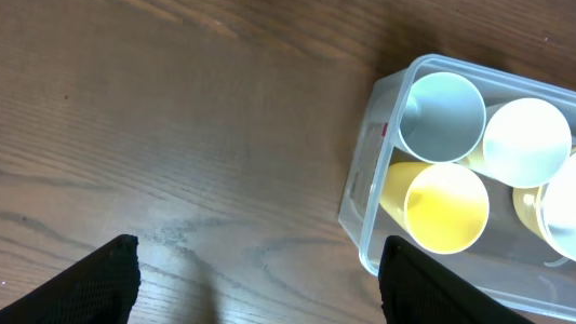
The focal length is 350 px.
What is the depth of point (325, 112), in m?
0.37
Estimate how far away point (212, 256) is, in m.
0.37
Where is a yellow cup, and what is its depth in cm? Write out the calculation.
Position in the image: (436, 200)
Endpoints: (433, 252), (436, 164)
Span in the image = sqrt((436 - 433)^2 + (252 - 164)^2) = 88 px
Real span: about 7.4 cm
Distance from the camera = focal length * real span / span in the image = 350 * 7.4 / 88 = 29.4 cm
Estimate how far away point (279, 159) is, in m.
0.37
